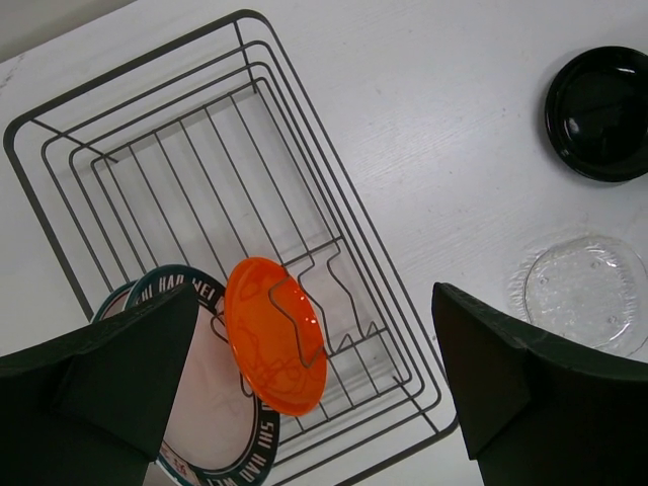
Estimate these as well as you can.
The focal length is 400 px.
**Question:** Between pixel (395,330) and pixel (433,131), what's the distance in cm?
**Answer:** ~23.0 cm

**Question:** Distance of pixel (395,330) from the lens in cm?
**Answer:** ~44.6 cm

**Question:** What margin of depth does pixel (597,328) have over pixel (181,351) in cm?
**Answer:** ~31.6 cm

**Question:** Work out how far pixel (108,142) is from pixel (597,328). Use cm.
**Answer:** ~59.5 cm

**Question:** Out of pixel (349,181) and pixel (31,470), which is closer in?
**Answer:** pixel (31,470)

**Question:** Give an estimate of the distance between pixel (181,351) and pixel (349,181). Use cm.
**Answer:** ~33.8 cm

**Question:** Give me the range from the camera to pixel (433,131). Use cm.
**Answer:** ~44.8 cm

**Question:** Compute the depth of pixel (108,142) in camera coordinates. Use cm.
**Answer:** ~44.0 cm

